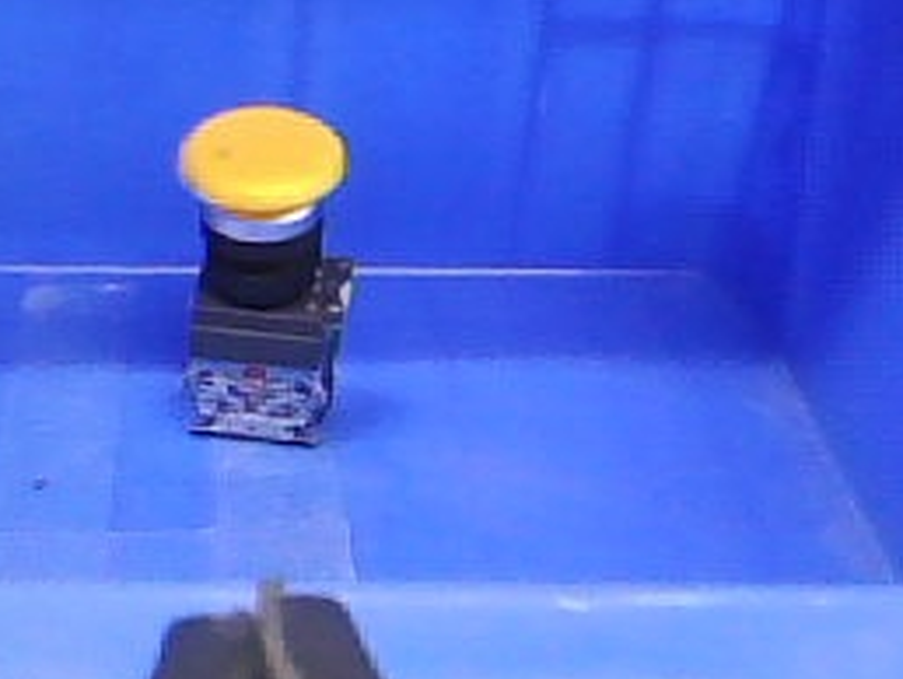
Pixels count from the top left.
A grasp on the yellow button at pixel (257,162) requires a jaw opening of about 0.04m.
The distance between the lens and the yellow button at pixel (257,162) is 0.39m.
